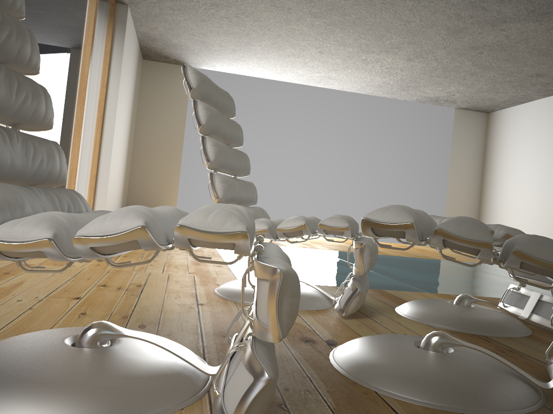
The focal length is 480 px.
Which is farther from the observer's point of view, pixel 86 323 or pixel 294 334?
pixel 294 334

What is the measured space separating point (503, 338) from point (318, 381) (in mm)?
999

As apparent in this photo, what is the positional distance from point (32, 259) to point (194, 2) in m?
3.47

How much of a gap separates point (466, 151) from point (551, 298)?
22.5 feet

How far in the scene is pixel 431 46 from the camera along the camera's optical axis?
5.55 metres

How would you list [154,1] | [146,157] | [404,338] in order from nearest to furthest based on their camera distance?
[404,338] < [154,1] < [146,157]

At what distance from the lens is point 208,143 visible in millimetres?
1991

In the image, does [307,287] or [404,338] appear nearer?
[404,338]

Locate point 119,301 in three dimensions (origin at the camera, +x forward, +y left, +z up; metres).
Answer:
(1.74, 0.57, -0.40)

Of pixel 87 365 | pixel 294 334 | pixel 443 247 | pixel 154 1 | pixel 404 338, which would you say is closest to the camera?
pixel 87 365

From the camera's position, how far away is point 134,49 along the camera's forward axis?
20.2ft

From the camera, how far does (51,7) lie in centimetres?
302

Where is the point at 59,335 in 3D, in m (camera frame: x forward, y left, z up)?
(1.08, 0.49, -0.32)

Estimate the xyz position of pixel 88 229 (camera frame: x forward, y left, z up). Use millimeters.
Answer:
(794, 311, -61)

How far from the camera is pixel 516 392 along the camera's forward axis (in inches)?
43.8

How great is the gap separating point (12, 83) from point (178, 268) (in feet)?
5.75

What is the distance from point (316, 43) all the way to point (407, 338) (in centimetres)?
500

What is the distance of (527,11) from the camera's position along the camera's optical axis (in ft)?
14.5

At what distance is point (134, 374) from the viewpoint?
3.05ft

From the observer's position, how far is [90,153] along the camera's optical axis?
15.9 ft

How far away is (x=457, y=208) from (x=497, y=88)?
229 cm

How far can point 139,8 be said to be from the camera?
209 inches
